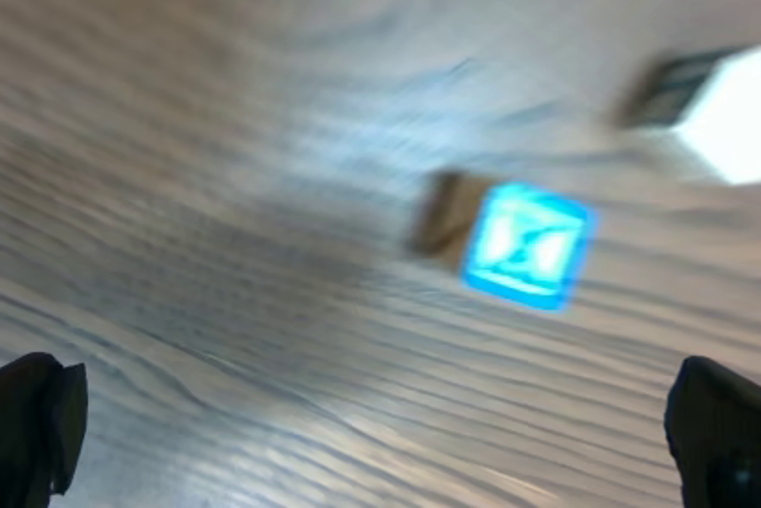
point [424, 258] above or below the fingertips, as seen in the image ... above
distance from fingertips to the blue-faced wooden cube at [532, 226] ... 4 inches
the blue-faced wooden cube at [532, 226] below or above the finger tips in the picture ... above
